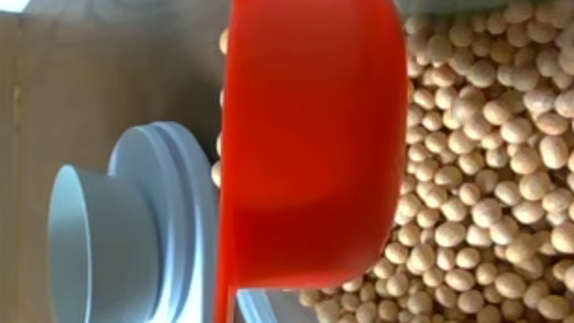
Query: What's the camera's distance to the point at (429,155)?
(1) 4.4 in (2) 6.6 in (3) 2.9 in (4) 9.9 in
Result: 2
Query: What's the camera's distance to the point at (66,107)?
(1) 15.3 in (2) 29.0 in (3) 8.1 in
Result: 2
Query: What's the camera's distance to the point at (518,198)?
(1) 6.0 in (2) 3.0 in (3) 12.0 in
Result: 1
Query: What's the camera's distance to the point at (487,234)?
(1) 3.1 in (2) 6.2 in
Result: 2
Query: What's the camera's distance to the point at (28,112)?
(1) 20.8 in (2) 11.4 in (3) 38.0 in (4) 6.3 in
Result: 3
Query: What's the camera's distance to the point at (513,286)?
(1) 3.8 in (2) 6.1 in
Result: 2
